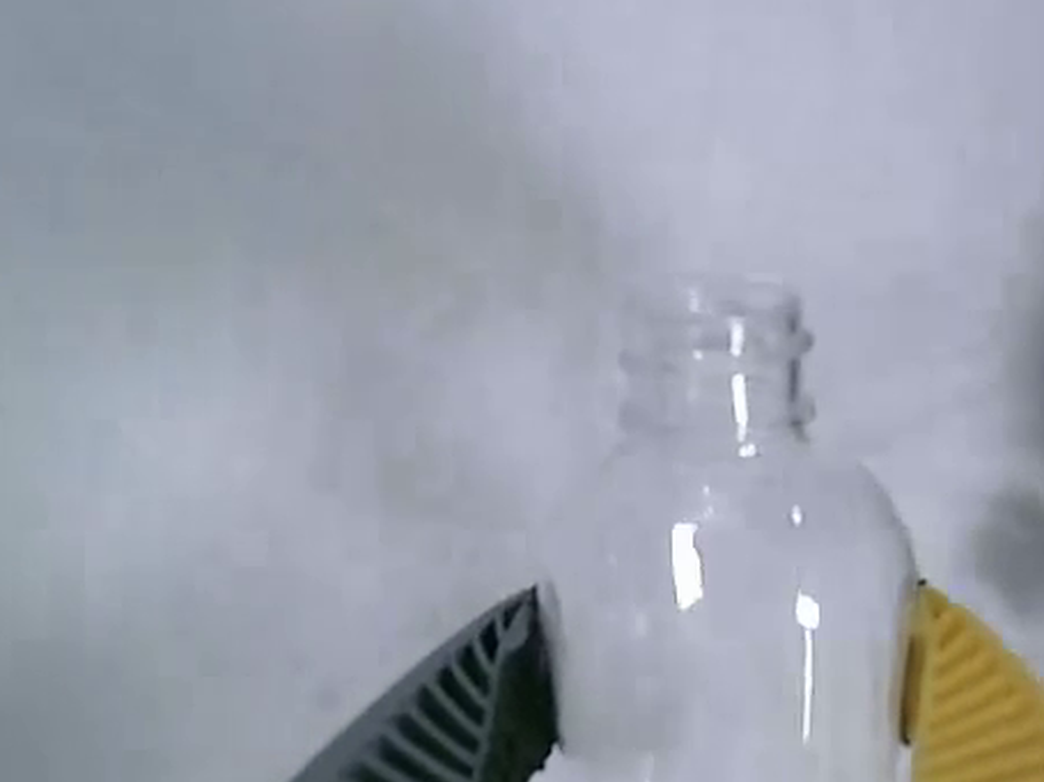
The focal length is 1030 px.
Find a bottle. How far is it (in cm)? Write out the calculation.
Position in the image: (714, 629)
Opposite edges: (551, 644), (902, 644)
Apparent size = 902 - 551 = 351 px
Actual size: about 4.2 cm
Distance = focal length * actual size / apparent size = 1030 * 4.2 / 351 = 12.3 cm
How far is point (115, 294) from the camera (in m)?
0.173
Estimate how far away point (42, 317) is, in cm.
17.3
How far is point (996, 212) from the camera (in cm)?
17.6
